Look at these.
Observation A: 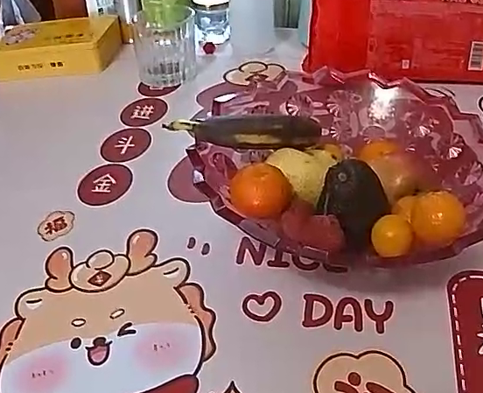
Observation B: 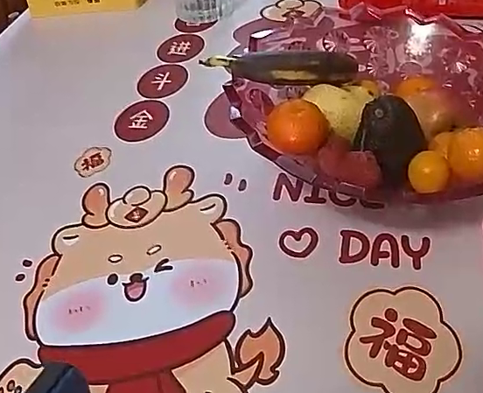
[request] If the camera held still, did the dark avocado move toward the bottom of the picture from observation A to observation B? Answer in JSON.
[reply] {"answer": "no"}
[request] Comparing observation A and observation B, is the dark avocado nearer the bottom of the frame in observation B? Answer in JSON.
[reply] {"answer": "no"}
